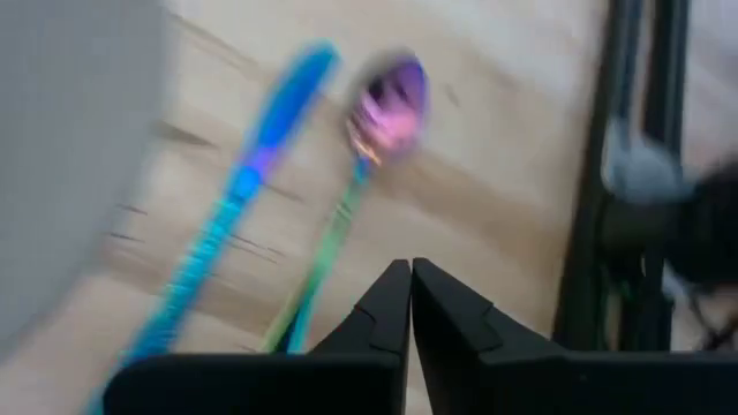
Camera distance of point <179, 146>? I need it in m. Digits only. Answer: 0.186
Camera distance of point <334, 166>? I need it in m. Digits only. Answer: 0.210
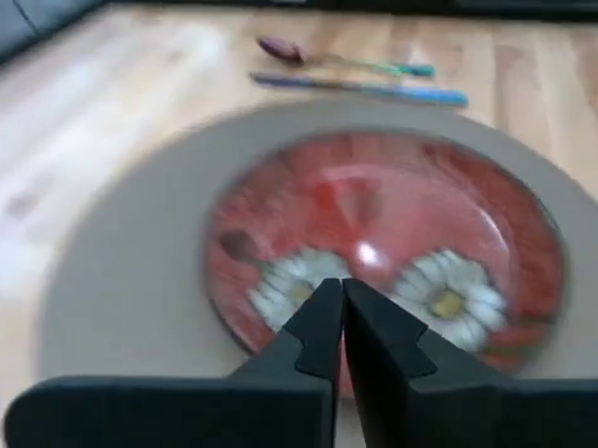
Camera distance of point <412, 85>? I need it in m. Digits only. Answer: 0.424
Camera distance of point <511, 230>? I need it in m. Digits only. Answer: 0.253
